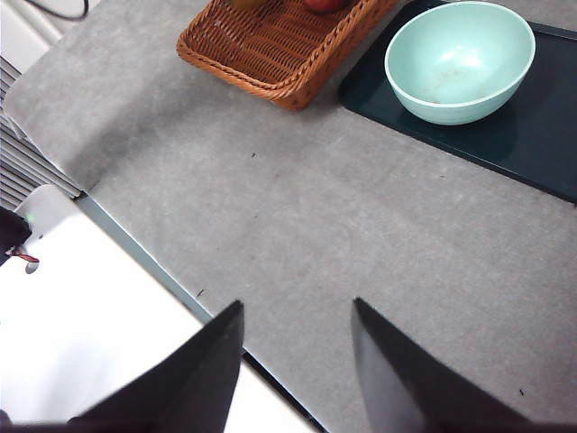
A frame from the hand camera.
Estimate the distance between the fingertips and the wicker basket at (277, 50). 436 mm, roughly.
How far across, left or right, is the tray at (526, 142) from the jaws? 198 mm to the right to line up with the tray at (526, 142).
For the tray at (526, 142), give the up-or-down offset from the gripper's boresight in the wrist image. Roughly 4 mm up.
